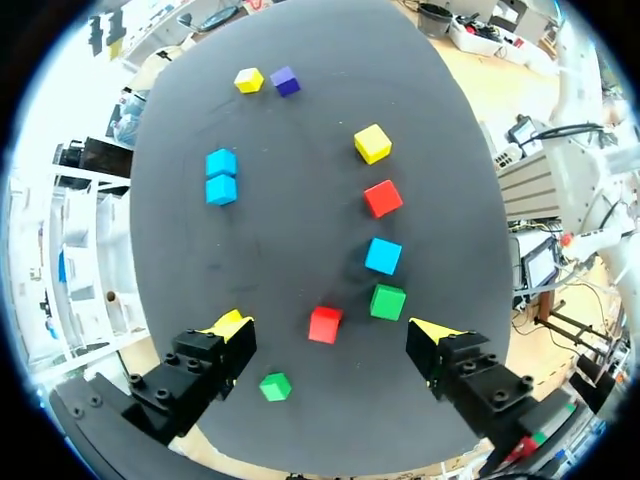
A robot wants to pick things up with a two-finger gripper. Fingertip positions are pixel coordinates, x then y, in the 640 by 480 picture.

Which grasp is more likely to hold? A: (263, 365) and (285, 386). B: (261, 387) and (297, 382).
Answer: B

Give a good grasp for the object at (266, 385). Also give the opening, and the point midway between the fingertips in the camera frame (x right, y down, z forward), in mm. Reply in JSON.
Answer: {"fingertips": [[266, 363], [291, 401]], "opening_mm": 76, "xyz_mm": [-74, 203, 252]}

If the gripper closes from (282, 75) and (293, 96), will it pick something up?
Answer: Yes

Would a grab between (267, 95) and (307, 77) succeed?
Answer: Yes

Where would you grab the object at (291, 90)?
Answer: [[271, 93], [303, 77]]

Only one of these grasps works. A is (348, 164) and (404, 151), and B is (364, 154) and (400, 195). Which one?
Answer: A

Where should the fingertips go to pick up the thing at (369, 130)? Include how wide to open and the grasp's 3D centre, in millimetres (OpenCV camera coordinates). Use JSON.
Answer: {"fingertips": [[353, 158], [390, 139]], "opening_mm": 52, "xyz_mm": [50, -112, 225]}

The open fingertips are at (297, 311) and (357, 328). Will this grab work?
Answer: Yes

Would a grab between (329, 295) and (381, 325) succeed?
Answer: No

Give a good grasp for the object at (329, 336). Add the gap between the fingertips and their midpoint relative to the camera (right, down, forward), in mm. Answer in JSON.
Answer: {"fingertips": [[305, 317], [348, 325]], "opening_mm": 52, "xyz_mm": [-3, 92, 238]}

